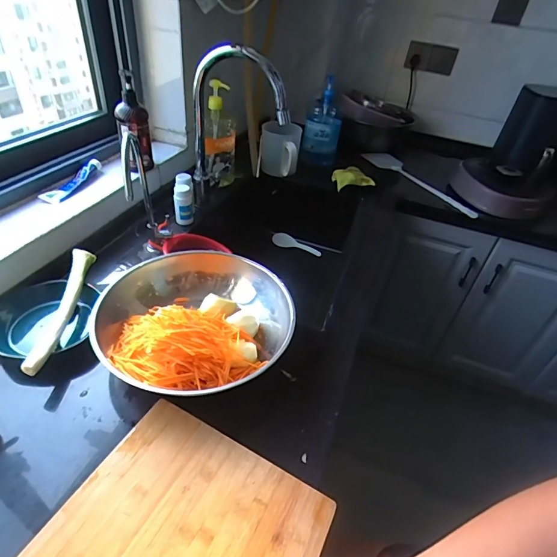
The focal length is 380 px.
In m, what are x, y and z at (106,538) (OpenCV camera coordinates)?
(-0.183, 0.277, 0.401)

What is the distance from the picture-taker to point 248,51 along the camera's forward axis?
0.802 m

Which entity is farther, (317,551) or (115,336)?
(115,336)

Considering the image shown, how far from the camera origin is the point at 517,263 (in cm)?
115.9

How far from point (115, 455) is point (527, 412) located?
64.14 inches

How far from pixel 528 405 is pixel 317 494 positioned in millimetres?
1429

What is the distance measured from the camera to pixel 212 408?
1.771 feet

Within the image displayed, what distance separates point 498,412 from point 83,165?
1728 mm

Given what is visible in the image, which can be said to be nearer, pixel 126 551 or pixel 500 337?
pixel 126 551

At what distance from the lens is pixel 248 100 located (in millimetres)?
1063

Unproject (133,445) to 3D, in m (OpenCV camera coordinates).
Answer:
(-0.185, 0.213, 0.481)

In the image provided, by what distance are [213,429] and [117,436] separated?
0.432 feet

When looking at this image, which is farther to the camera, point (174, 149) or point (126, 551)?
point (174, 149)

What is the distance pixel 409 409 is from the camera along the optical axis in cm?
169.1

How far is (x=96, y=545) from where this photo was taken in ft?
1.299

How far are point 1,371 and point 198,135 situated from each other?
0.626m

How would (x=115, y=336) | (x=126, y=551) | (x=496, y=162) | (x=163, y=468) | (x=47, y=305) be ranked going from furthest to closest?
(x=496, y=162) > (x=47, y=305) > (x=115, y=336) > (x=163, y=468) > (x=126, y=551)

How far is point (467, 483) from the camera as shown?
1777mm

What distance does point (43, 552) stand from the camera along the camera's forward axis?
1.280ft

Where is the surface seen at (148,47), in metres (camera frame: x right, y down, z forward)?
(-0.323, -0.572, 0.934)

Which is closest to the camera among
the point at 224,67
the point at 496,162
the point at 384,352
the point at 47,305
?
the point at 47,305

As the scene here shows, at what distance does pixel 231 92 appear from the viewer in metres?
1.052

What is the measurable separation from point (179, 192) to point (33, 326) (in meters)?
0.413
